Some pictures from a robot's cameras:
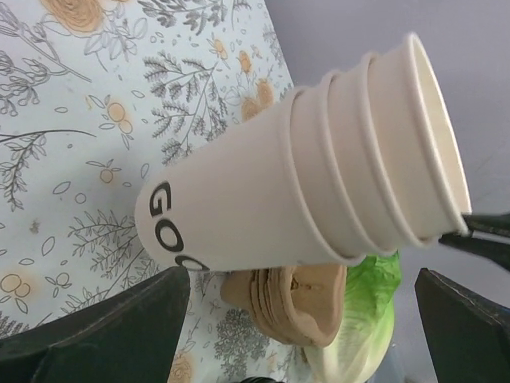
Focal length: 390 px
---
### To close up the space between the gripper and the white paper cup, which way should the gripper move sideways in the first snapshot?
Right

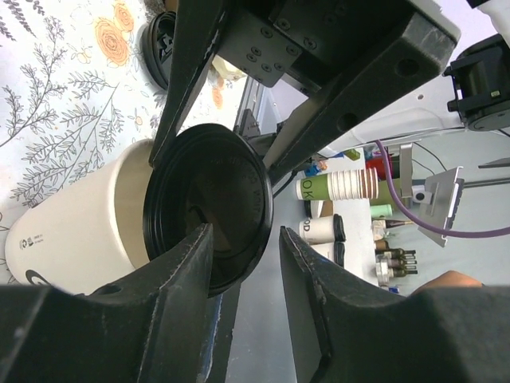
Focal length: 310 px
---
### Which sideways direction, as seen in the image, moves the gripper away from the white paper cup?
Right

